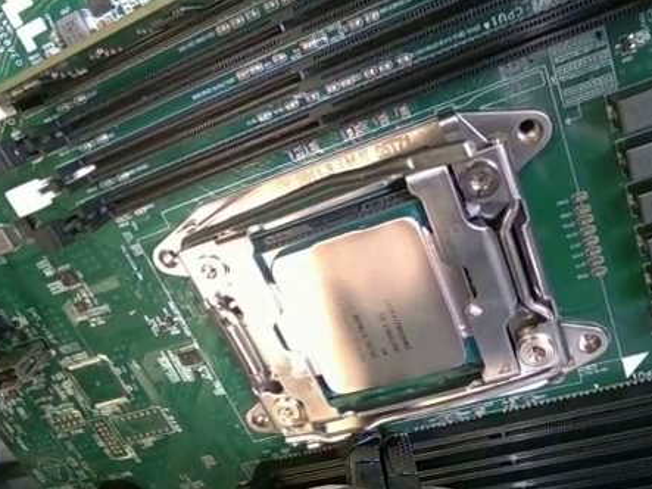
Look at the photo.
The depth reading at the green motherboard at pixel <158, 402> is 177 millimeters.
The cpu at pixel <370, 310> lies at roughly 140 millimeters from the camera.
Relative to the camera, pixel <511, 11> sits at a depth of 116 millimeters.
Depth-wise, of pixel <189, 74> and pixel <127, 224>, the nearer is pixel <189, 74>.
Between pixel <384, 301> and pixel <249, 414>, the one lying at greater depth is pixel <249, 414>.
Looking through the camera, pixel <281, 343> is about 150 millimeters away.
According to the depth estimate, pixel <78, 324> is 169 millimeters from the camera.
